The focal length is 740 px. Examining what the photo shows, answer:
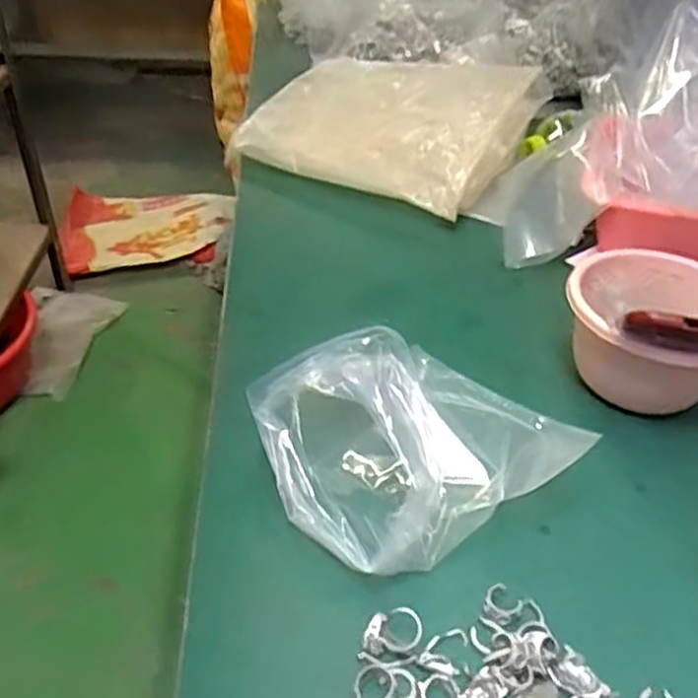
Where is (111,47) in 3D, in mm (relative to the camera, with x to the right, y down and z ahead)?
(-783, -994, 2449)

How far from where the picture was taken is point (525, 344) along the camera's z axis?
67.3cm

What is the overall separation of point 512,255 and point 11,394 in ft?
3.72

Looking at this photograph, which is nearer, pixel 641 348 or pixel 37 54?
pixel 641 348

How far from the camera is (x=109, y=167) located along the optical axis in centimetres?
235.1

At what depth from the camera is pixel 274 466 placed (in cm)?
52.5

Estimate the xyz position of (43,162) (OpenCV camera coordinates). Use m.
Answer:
(-0.828, -0.507, 2.012)

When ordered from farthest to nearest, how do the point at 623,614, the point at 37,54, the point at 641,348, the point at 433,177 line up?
the point at 37,54 → the point at 433,177 → the point at 641,348 → the point at 623,614

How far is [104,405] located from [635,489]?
4.015ft

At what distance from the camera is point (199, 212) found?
1.96 m

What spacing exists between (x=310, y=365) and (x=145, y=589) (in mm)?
946

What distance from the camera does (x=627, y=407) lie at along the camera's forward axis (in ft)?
1.98

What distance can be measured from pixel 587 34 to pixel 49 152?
163.8 cm

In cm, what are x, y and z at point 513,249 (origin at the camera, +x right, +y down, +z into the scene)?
(17.2, -10.4, 78.0)

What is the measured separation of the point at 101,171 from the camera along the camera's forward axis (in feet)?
7.61

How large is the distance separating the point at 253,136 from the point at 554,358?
1.561 ft

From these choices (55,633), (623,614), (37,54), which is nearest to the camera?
(623,614)

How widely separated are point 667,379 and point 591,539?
0.15 metres

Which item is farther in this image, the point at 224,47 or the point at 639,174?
the point at 224,47

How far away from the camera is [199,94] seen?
2.52 m

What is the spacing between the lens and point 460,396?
593 mm

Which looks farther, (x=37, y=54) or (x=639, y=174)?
(x=37, y=54)

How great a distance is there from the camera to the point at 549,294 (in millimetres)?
735
